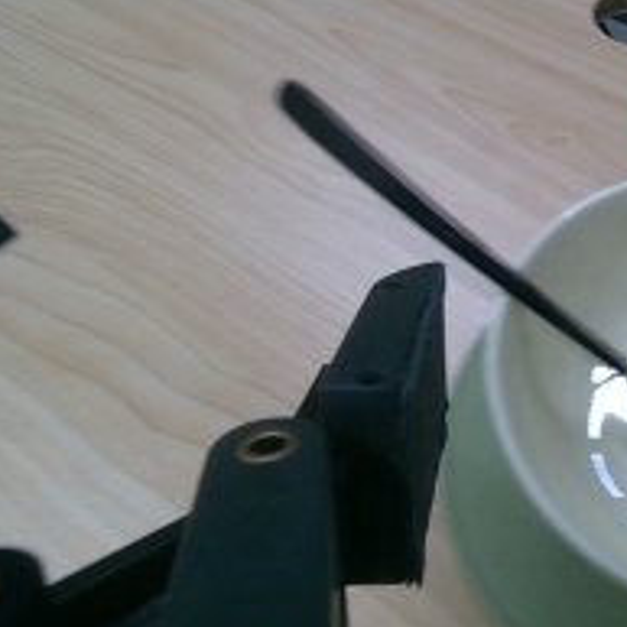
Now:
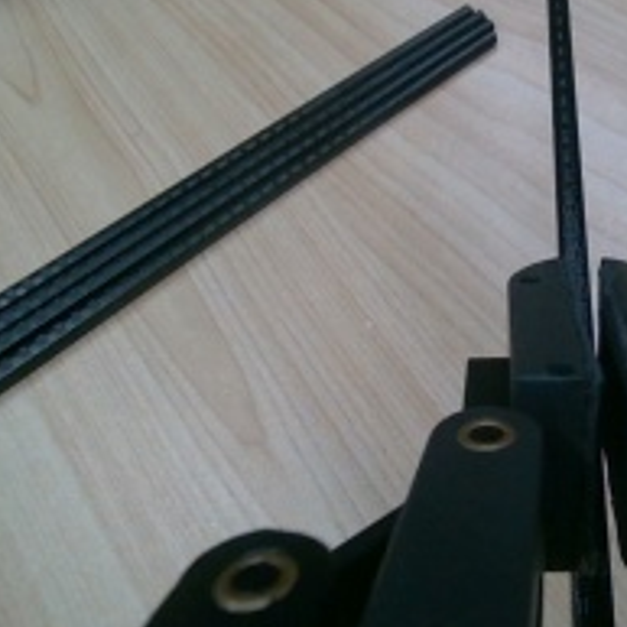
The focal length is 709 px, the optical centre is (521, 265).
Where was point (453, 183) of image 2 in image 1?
out of view
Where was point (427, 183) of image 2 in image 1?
out of view
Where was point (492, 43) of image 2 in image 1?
out of view
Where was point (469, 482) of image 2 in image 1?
on the gripper
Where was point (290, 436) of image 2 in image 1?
out of view
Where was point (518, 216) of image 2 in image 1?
out of view
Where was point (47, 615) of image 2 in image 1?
out of view
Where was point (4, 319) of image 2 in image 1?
out of view
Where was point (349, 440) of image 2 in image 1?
out of view
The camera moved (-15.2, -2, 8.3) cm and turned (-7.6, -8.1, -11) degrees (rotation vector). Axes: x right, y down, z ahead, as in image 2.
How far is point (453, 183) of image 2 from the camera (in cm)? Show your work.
In image 1: out of view, so can't triangulate
Depth by eye ~ 20.2 cm
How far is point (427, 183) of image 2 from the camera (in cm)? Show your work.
In image 1: out of view, so can't triangulate
Depth by eye ~ 20.2 cm
